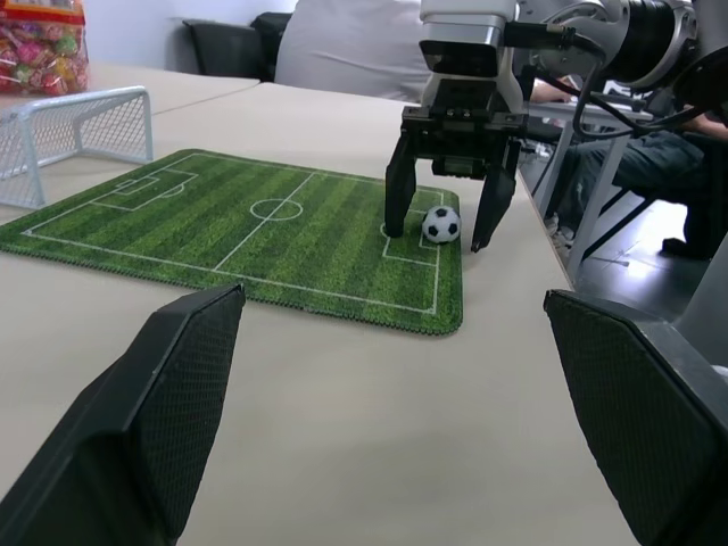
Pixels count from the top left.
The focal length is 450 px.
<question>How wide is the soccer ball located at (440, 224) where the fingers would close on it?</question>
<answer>The soccer ball located at (440, 224): about 2.3 cm.</answer>
